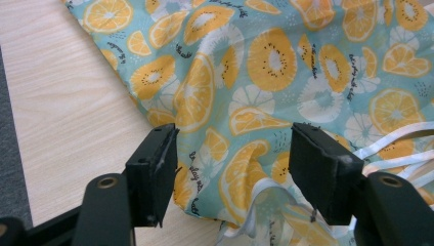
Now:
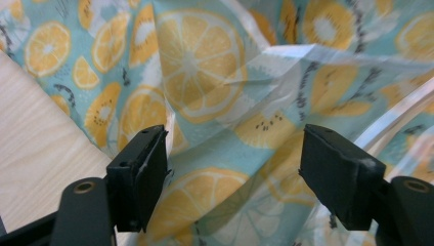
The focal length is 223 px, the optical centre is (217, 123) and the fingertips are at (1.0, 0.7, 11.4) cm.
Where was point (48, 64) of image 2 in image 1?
[106, 25]
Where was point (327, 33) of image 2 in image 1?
[333, 72]
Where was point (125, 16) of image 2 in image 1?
[185, 12]
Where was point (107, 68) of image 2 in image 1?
[161, 45]
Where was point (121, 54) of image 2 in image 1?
[176, 34]
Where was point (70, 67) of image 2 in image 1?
[126, 34]
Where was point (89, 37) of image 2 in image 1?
[150, 19]
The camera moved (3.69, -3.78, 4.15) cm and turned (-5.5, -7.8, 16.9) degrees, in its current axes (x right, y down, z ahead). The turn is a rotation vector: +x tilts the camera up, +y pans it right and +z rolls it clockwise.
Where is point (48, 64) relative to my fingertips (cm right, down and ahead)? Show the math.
In image 1: (106, 25)
Lens distortion: small
Without the rotation = (106, 25) rotated by (5.5, 7.8, -16.9) degrees = (112, 38)
Parallax in x = 112 - 48 = 64 px
Pixels from centre = 112 - 217 = -105 px
Depth = (focal length * move right - pixels from centre * move ahead) / parallax = (223 * 3.69 - (-105) * 4.15) / 64 = (822.87 - (-435.75)) / 64 = 1258.62 / 64 = 19.7 cm
Right of the camera: about -15.1 cm
Down from the camera: about -5.3 cm
Offset = (right, down, depth) - fingertips = (-15.1, -5.3, 19.7) - (1.0, 0.7, 11.4) = (-16.1, -6.0, 8.3) cm
Between the fingers? no
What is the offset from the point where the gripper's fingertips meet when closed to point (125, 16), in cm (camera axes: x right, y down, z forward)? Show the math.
In image 1: (185, 12)
Lens distortion: small
Without the rotation = (185, 12) rotated by (5.5, 7.8, -16.9) degrees = (179, -3)
Parallax in x = 179 - 125 = 54 px
Pixels from centre = 179 - 217 = -38 px
Depth = (focal length * move right - pixels from centre * move ahead) / parallax = (223 * 3.69 - (-38) * 4.15) / 54 = (822.87 - (-157.7)) / 54 = 980.57 / 54 = 18.2 cm
Right of the camera = (x - centre x) * depth / focal length = (125 - 217) * 18.2 / 223 = -7.5 cm
Down from the camera = (y - centre y) * depth / focal length = (16 - 123) * 18.2 / 223 = -8.7 cm
Offset = (right, down, depth) - fingertips = (-7.5, -8.7, 18.2) - (1.0, 0.7, 11.4) = (-8.5, -9.4, 6.8) cm
Between the fingers? no
